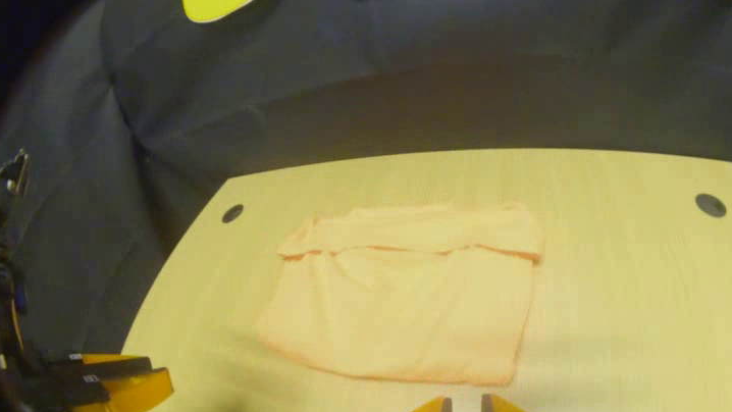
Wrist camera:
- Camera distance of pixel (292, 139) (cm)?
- I'd say 72.8cm.
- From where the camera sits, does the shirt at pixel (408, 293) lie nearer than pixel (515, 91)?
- yes
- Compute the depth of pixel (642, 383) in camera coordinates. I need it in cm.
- The camera is 16.2cm from pixel (642, 383).
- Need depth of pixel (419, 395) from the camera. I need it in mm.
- It's about 245mm away.
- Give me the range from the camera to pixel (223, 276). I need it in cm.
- 52.2cm from the camera.
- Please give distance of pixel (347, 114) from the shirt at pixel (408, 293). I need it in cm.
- Best guess: 42.9cm.
